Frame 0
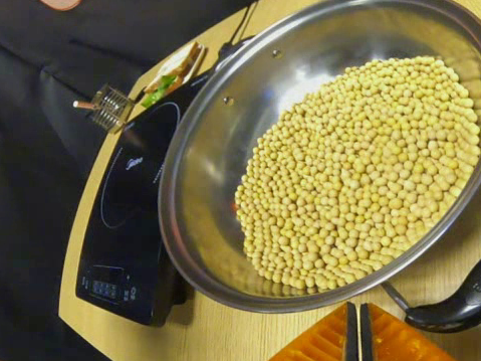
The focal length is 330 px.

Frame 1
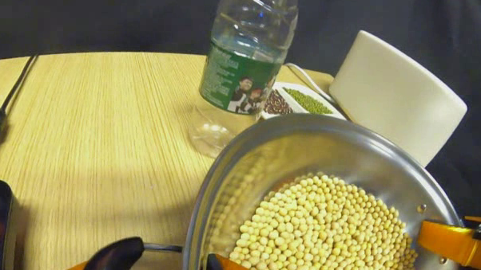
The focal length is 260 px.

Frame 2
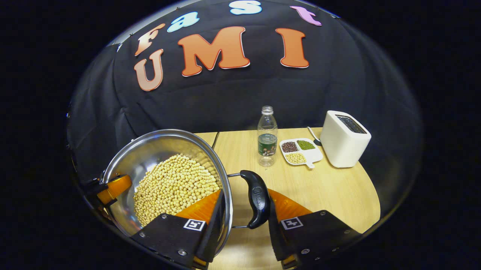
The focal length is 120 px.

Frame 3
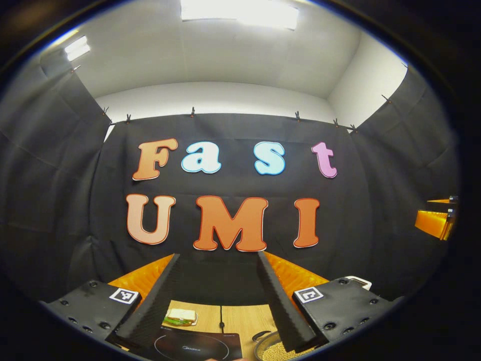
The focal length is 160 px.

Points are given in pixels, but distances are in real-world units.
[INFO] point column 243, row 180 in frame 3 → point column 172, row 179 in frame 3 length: 378 millimetres
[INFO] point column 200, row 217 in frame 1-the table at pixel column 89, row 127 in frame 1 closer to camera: Point column 200, row 217 in frame 1
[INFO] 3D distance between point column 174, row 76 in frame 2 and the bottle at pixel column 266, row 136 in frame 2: 572 millimetres
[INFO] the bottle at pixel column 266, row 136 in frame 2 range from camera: 335 millimetres
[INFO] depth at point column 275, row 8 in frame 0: 522 millimetres
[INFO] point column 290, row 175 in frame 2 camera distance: 349 millimetres
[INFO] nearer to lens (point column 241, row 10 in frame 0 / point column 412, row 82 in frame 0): Point column 412, row 82 in frame 0
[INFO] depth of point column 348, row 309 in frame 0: 125 millimetres
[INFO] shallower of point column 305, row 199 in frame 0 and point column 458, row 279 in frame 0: Point column 458, row 279 in frame 0
